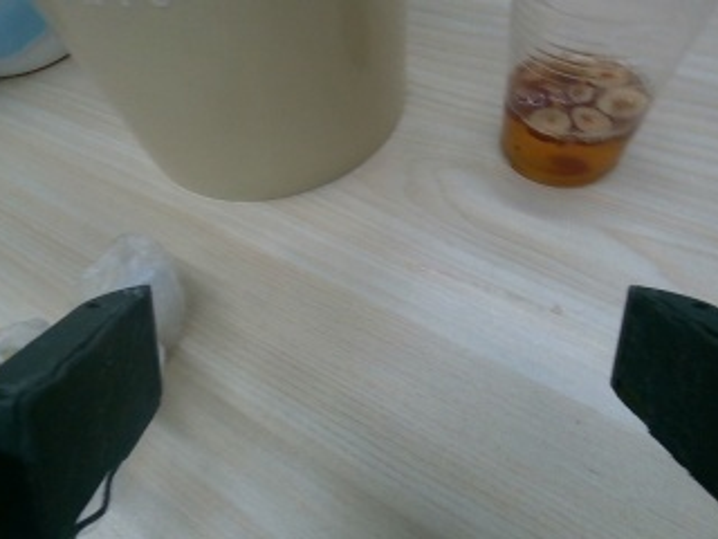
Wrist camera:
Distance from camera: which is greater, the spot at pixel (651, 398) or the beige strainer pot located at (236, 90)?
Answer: The beige strainer pot located at (236, 90)
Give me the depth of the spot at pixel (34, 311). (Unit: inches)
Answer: Approximately 7.6 in
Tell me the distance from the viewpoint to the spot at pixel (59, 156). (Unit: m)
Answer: Approximately 0.242 m
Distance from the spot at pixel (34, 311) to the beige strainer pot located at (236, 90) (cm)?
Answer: Approximately 12.3 cm
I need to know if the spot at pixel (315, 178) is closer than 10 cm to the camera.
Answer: No
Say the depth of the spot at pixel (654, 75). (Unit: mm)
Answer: Approximately 160 mm
